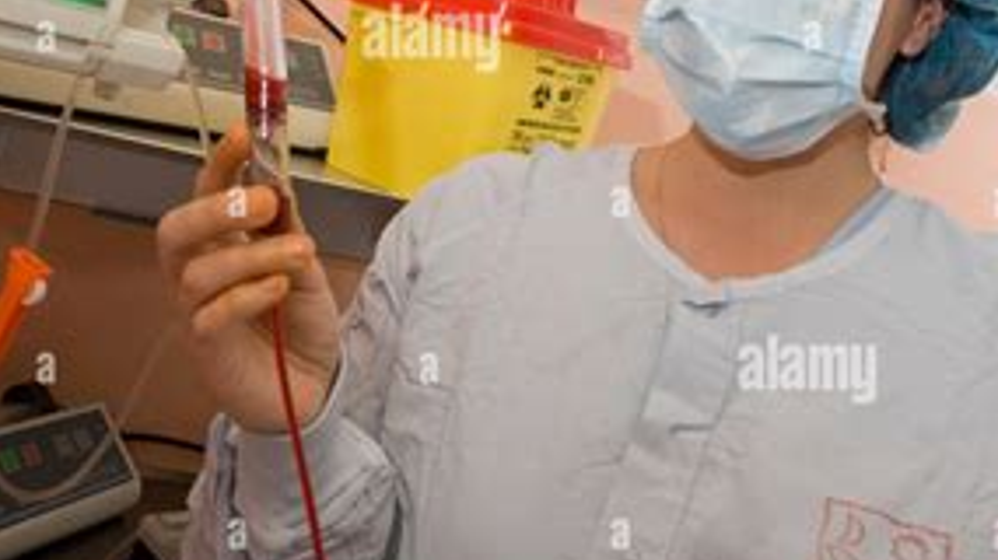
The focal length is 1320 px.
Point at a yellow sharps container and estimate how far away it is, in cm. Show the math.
Pixel: (463, 68)
Edge pixels: (337, 103), (625, 36)
Size in the image = √((625 - 337)² + (103 - 36)²) = 296 px
Physical size ≈ 21.7 cm
Distance = focal length · physical size / size in the image = 1320 · 21.7 / 296 = 96.8 cm
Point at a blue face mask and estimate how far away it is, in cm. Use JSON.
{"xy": [765, 40], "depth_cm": 75.3}
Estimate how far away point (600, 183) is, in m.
0.770
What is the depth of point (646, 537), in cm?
64.9
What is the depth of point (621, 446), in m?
0.672
